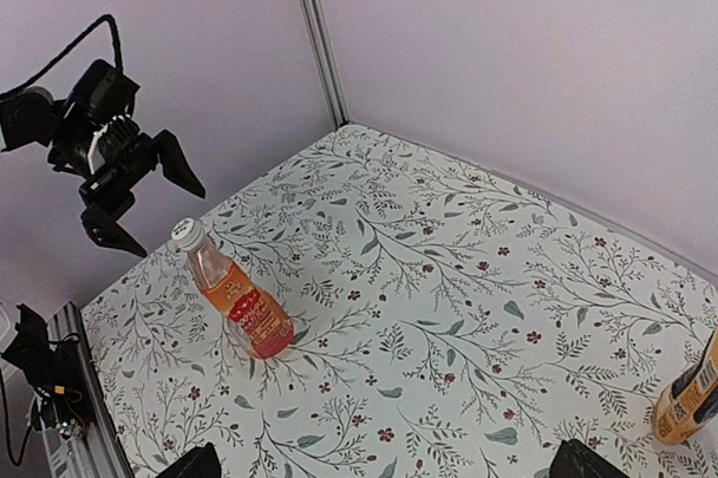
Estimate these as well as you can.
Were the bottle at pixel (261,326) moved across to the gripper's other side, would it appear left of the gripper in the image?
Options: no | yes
no
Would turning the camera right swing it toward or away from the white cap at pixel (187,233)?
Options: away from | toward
away from
